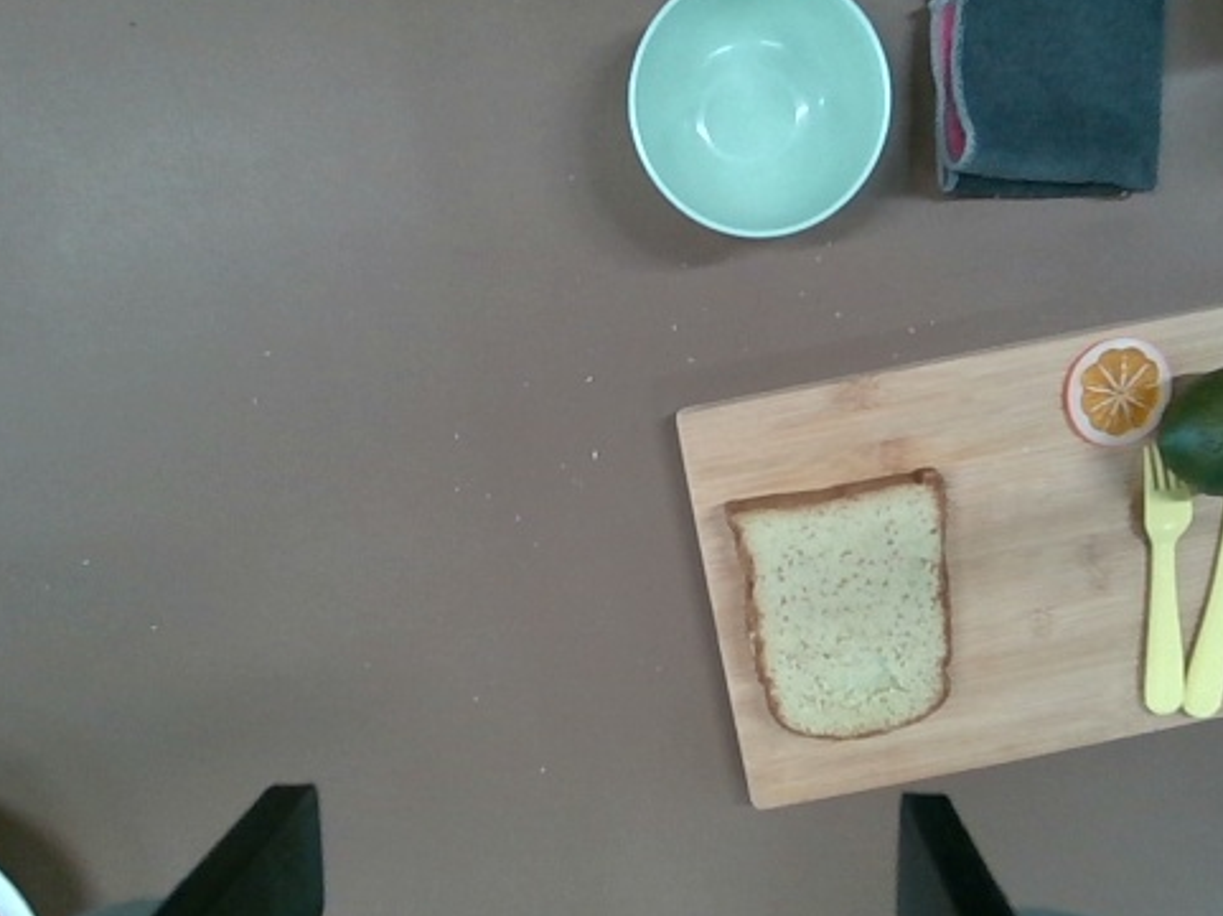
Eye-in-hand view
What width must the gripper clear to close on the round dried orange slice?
5.5 cm

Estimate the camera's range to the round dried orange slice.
51.5 cm

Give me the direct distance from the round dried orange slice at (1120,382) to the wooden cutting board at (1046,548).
9.7 cm

